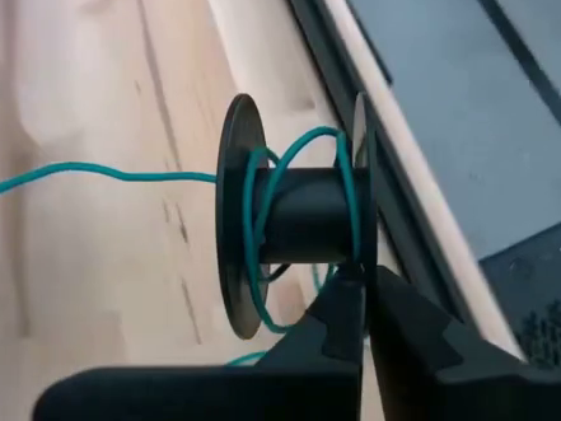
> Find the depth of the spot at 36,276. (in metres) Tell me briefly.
The spot at 36,276 is at a depth of 0.219 m.
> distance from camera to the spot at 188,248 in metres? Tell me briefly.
The spot at 188,248 sits 0.223 m from the camera.
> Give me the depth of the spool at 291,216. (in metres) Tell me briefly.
The camera sees the spool at 291,216 at a depth of 0.114 m.
